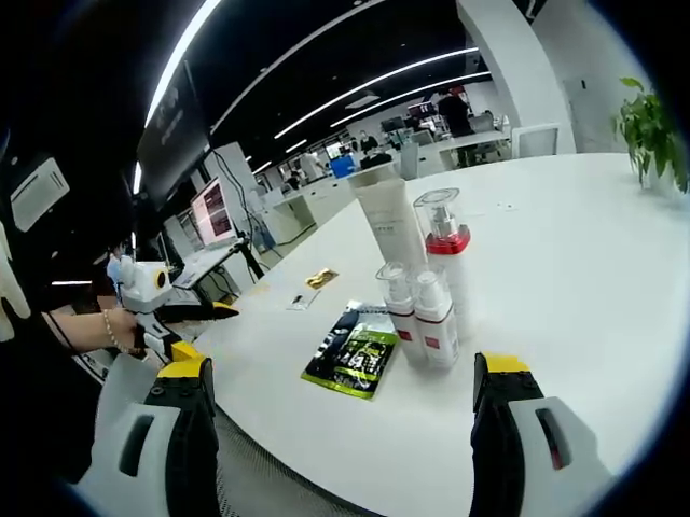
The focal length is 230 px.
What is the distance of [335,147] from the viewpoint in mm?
5504

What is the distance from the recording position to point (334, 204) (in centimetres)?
295.0

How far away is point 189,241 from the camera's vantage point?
15.161ft

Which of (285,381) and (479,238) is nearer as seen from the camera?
(285,381)

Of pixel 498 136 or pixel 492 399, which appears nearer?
pixel 492 399

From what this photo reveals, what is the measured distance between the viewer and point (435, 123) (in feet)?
12.98

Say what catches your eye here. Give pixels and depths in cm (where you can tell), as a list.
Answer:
- white counter (561, 269)
- red band (440, 243)
- tall white tube (388, 221): 21.9 cm

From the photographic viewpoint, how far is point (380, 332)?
0.30 m

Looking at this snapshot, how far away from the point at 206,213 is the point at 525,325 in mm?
1004

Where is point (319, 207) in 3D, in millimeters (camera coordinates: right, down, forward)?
(-309, -721, 3107)

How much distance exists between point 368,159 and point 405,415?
9.429 ft

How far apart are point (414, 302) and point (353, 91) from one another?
5484 millimetres

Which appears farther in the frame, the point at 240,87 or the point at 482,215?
the point at 240,87

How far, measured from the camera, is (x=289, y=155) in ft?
17.59

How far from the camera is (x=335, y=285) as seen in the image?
47.8 cm

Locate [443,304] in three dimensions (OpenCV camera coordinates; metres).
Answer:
(0.082, 0.036, 0.169)

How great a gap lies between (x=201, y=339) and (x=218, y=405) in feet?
0.96

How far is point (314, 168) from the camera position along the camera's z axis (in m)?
4.81
